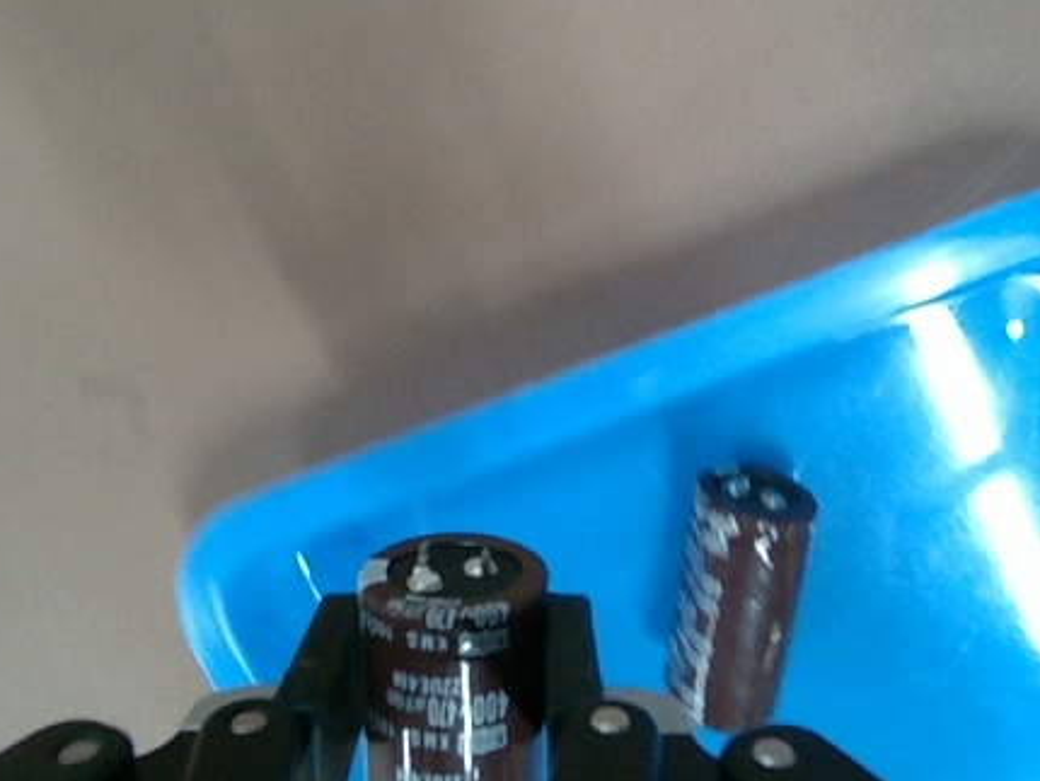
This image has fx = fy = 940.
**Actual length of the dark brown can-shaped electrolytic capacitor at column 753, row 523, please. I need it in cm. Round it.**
I'd say 6 centimetres.

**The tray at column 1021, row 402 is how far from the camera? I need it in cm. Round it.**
The depth is 23 centimetres.

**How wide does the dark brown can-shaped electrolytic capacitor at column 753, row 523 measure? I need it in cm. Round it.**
Somewhere near 3 centimetres.

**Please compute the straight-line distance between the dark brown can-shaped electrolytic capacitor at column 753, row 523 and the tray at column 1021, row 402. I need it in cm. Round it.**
Around 7 centimetres.

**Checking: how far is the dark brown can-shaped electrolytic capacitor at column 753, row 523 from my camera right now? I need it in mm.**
It's 214 millimetres away.

